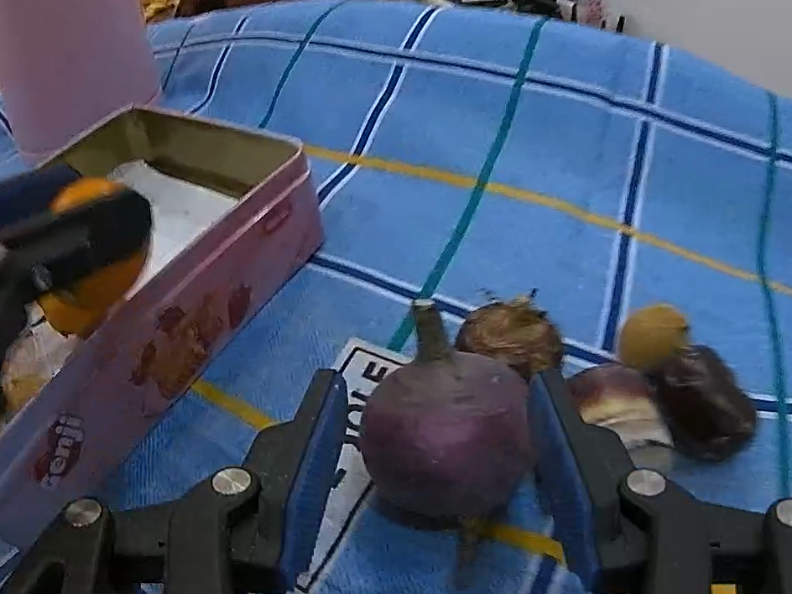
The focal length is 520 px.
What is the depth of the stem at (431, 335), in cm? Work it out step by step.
True size ≈ 1.7 cm
Endpoints: (428, 299), (434, 361)
Size in pixels = √((434 − 428)² + (361 − 299)²) = 62 px
Depth = focal length × true size / size in pixels = 520 × 1.7 / 62 = 14.3 cm
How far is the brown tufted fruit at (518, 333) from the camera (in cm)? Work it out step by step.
True size ≈ 3.6 cm
Endpoints: (469, 313), (562, 351)
Size in pixels = √((562 − 469)² + (351 − 313)²) = 100 px
Depth = focal length × true size / size in pixels = 520 × 3.6 / 100 = 18.7 cm
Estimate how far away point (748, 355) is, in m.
0.18
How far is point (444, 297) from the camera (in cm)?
21.3
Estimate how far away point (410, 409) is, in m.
0.13
